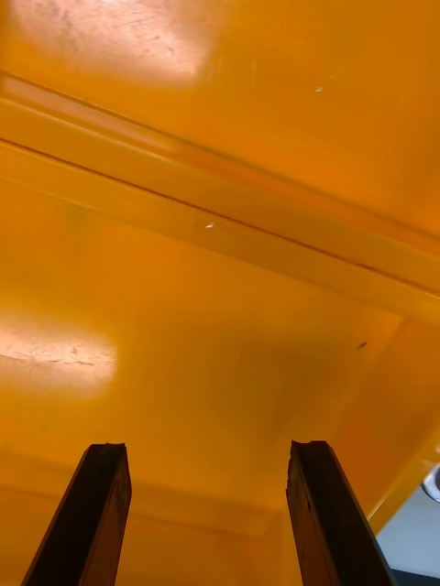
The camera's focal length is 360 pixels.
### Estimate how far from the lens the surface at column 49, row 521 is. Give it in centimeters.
Roughly 30 centimeters.

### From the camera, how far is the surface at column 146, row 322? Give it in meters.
Its depth is about 0.24 meters.

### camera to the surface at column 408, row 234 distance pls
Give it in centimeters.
22 centimeters, roughly.

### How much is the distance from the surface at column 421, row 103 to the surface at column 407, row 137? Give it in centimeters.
About 2 centimeters, straight-line.

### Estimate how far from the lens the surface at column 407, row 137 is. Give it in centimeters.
About 20 centimeters.

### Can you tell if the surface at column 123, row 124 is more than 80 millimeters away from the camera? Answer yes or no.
Yes

